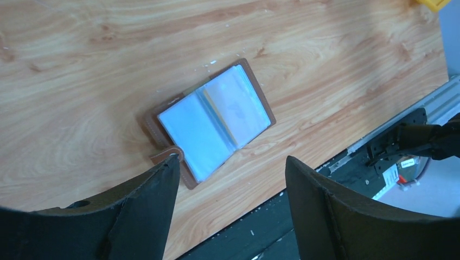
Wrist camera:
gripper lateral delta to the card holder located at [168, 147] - 3 inches to the left
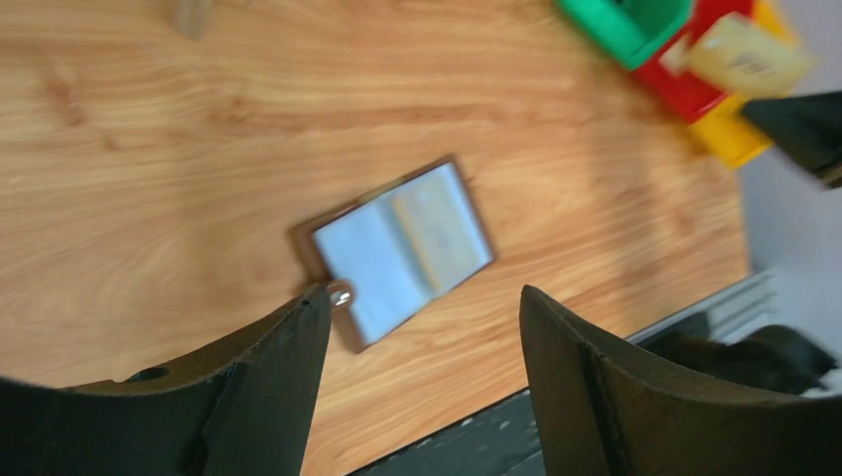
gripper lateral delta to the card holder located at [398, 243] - 1 inch to the left
